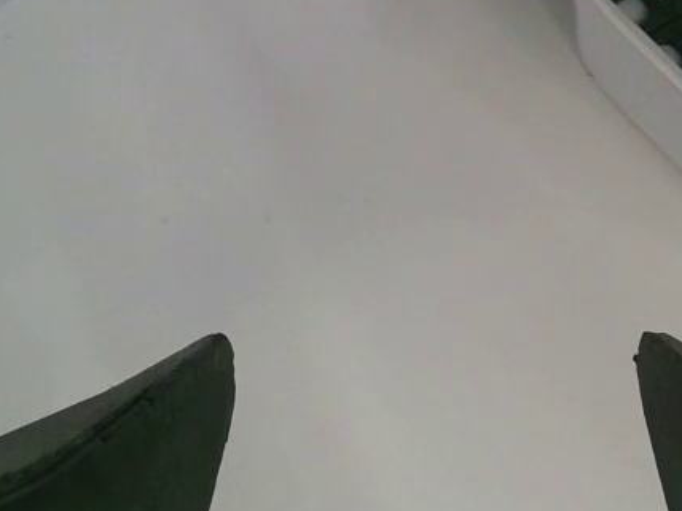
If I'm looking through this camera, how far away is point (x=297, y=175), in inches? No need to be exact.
16 in
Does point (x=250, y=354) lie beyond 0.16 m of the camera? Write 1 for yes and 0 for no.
1
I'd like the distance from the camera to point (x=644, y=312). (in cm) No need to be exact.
32 cm
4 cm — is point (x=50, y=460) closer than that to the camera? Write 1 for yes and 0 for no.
0
